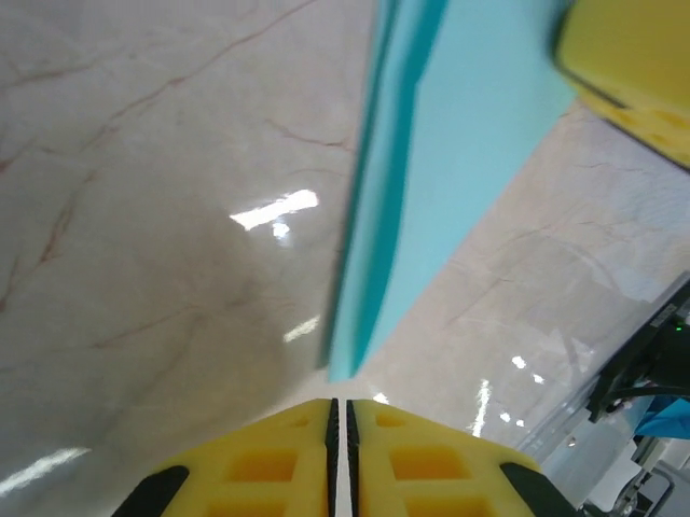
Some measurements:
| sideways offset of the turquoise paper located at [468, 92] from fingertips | right by 27mm |
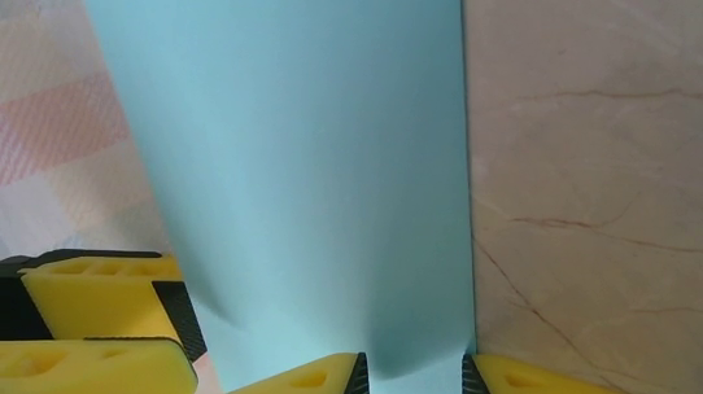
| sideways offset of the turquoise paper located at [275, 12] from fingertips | left by 22mm |
